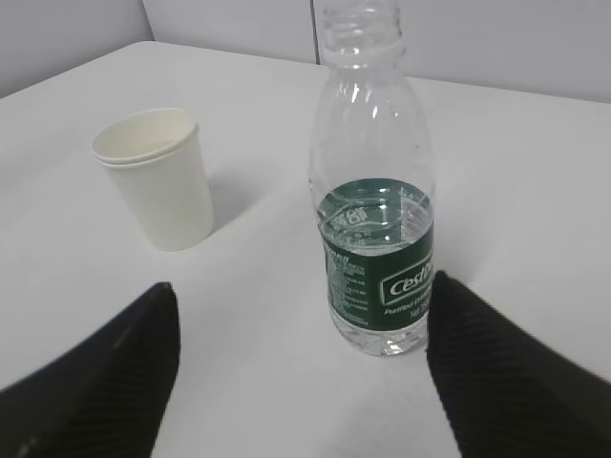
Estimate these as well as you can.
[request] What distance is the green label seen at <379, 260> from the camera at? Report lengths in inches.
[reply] 8.3
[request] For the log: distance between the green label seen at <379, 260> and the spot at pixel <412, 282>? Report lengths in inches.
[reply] 1.0
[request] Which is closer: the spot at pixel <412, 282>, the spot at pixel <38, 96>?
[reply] spot at pixel <412, 282>
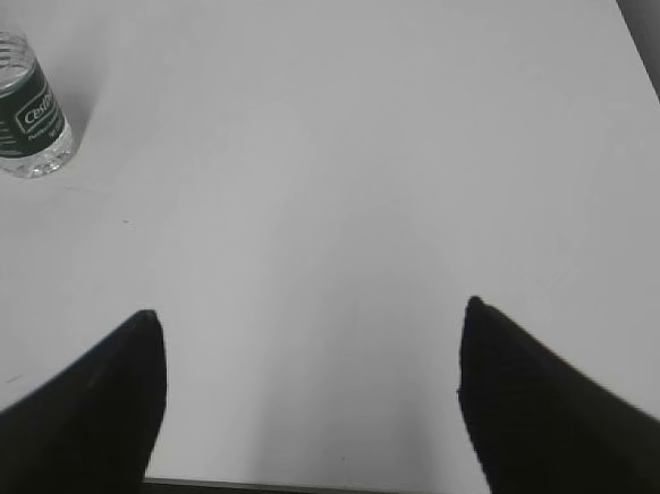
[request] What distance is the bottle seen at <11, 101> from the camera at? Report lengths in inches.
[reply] 13.5
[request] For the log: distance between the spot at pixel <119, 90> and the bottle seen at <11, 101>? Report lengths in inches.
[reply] 4.9
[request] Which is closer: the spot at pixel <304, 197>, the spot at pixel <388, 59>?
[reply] spot at pixel <304, 197>
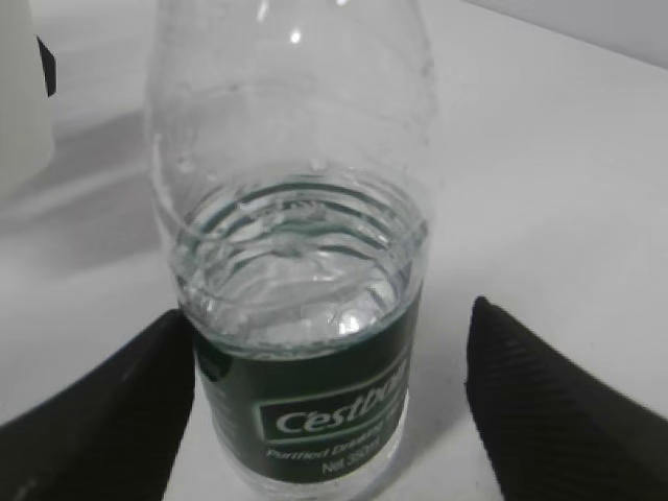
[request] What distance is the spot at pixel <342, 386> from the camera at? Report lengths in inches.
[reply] 4.1
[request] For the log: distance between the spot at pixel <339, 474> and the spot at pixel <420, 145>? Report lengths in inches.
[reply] 8.6
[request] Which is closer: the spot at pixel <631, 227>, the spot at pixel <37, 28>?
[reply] spot at pixel <631, 227>
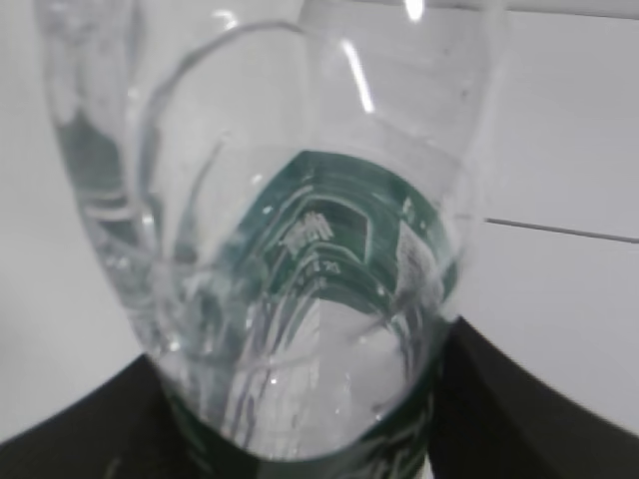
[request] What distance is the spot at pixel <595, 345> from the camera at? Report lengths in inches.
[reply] 11.6
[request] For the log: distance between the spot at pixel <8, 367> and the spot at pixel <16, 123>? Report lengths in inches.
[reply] 5.2
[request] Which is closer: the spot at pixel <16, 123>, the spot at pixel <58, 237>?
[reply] spot at pixel <16, 123>
